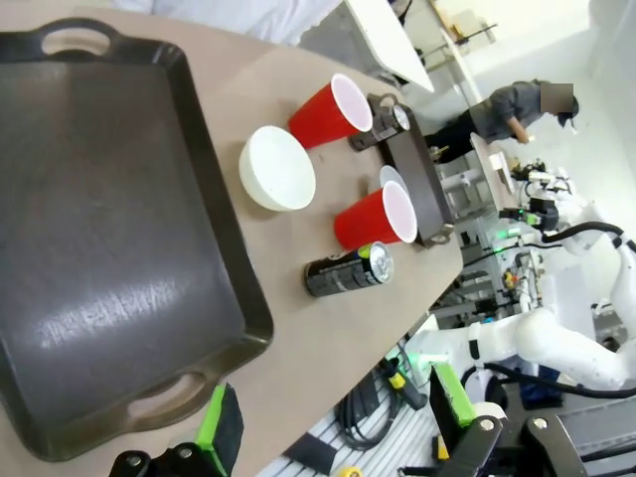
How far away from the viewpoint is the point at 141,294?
317mm

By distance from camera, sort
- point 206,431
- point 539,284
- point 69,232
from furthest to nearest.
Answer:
point 539,284 → point 69,232 → point 206,431

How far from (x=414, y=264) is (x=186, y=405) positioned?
1.876ft

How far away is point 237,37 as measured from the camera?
507 millimetres

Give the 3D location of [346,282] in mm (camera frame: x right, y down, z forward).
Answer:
(44, 44, 434)

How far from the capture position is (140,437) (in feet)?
0.898

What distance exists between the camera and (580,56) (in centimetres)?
271.7

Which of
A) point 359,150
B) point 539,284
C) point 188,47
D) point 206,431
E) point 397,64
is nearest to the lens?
point 206,431

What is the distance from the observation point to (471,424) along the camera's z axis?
0.281 ft

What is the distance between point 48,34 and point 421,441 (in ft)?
3.893

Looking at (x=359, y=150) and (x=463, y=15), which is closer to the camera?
(x=359, y=150)

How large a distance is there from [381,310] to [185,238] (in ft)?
1.220

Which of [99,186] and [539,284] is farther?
[539,284]

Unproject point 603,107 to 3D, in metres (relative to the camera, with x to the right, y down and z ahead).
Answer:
(3.301, -1.558, 2.858)

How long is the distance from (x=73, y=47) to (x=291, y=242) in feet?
1.224

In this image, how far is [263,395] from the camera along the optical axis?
1.284ft

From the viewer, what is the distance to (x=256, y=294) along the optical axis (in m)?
0.394

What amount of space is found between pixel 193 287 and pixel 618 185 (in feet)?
14.314

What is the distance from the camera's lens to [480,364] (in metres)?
0.874

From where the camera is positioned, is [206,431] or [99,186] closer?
[206,431]

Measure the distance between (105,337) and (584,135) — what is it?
4454 millimetres

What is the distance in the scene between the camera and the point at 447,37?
307.2 centimetres

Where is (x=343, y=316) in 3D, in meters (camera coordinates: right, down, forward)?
(0.049, 0.104, 0.526)
